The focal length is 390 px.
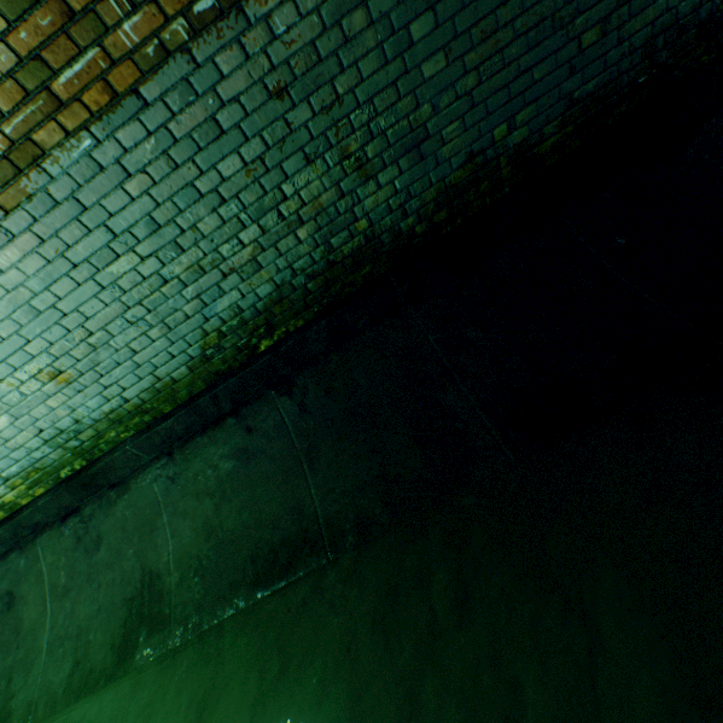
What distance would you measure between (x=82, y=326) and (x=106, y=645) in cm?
228

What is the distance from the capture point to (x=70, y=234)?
7.12 feet

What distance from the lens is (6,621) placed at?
3.22 m

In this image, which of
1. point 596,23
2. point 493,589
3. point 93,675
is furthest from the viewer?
point 93,675

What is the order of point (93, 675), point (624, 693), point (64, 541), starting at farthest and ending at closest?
1. point (64, 541)
2. point (93, 675)
3. point (624, 693)

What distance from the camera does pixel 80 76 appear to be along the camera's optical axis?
1.78 m

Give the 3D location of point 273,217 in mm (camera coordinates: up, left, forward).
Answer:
(902, 557, 2440)

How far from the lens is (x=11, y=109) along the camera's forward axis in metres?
1.78

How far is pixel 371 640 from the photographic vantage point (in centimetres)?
211

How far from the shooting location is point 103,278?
7.76 feet

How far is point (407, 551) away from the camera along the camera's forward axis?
90.9 inches

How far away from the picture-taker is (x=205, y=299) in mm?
2647

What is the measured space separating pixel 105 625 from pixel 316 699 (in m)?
1.84

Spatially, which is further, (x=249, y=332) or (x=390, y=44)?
(x=249, y=332)

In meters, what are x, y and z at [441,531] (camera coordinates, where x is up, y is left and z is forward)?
(-1.01, -0.47, 2.29)

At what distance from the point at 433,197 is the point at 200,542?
9.85ft

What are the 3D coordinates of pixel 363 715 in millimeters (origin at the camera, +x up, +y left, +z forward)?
(-1780, -10, 1917)

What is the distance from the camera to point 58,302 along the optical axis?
93.5 inches

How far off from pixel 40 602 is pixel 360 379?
327 cm

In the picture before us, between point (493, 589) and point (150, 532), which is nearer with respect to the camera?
point (493, 589)

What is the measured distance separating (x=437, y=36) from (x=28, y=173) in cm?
224

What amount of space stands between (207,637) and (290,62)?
349cm

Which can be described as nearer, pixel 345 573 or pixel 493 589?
pixel 493 589
